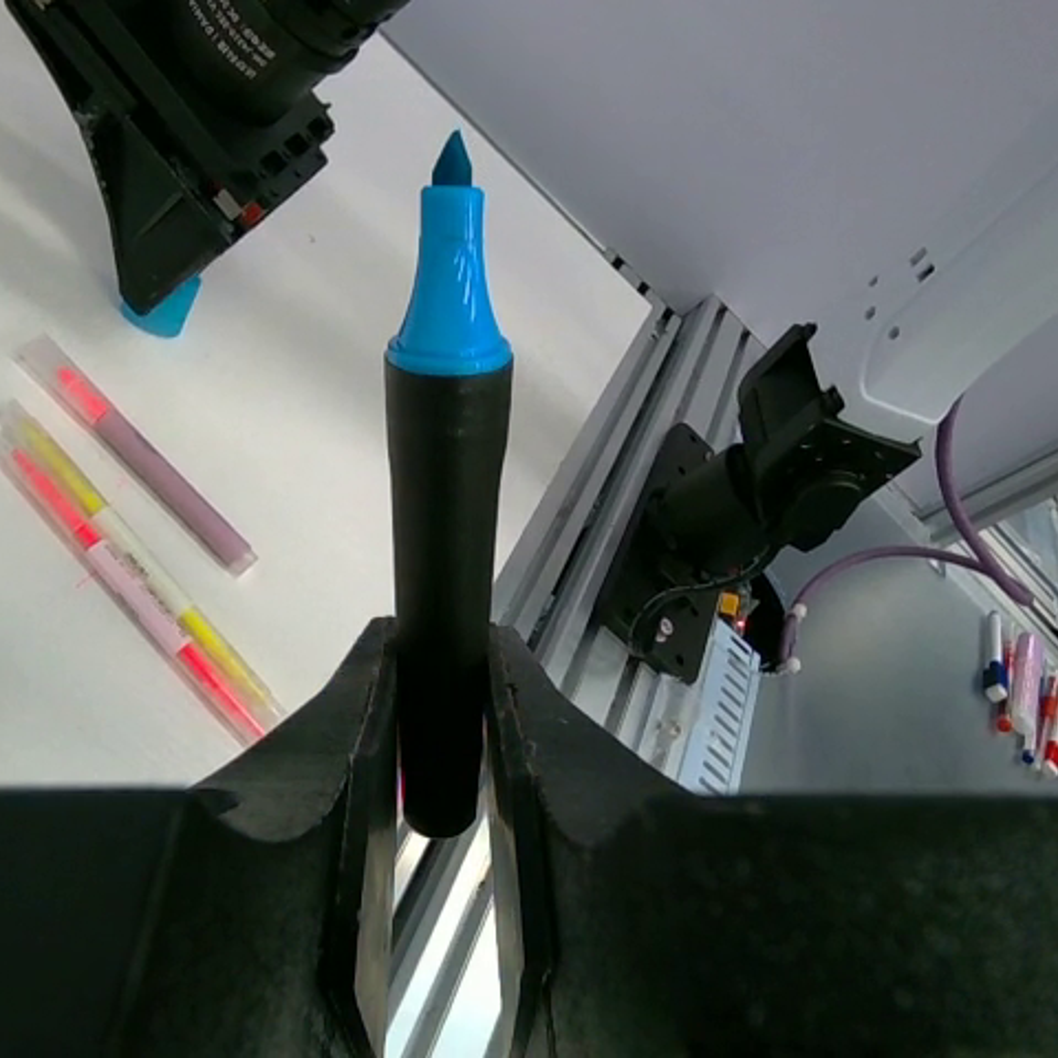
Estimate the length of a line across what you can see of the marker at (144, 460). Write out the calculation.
Real span ≈ 12.2 cm
Edges: (28, 343), (249, 565)
Span in the image = √((249 − 28)² + (565 − 343)²) = 313 px
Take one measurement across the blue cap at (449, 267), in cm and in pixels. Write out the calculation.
Real span ≈ 2.3 cm
Edges: (449, 186), (449, 375)
Span in the image = 375 − 186 = 189 px
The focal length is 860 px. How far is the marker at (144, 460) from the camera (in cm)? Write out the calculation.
Distance from the camera = focal length × real span / span in the image = 860 × 12.2 / 313 = 33.5 cm
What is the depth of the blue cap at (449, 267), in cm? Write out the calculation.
Distance from the camera = focal length × real span / span in the image = 860 × 2.3 / 189 = 10.5 cm
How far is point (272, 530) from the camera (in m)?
0.360
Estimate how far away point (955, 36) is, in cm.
57.4
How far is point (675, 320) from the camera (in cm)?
72.0
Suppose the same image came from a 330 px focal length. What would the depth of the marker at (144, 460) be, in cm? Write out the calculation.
Distance from the camera = focal length × real span / span in the image = 330 × 12.2 / 313 = 12.9 cm
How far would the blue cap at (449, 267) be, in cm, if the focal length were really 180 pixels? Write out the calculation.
Distance from the camera = focal length × real span / span in the image = 180 × 2.3 / 189 = 2.2 cm
